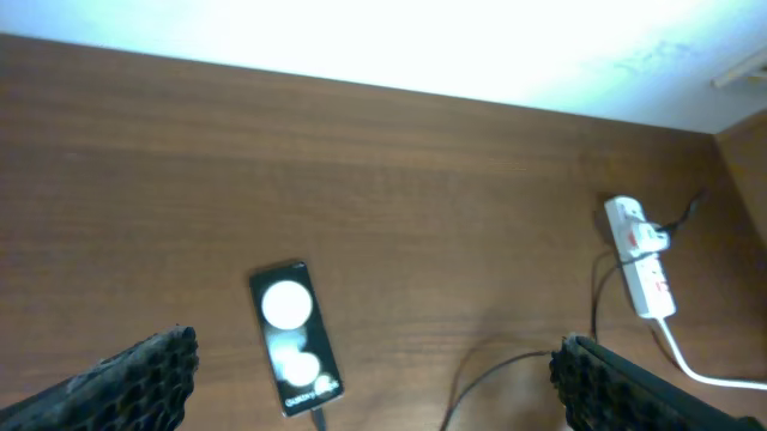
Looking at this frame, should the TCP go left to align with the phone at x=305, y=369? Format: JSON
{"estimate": true}
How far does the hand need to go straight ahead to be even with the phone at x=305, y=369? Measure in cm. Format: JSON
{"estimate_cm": 25.0}
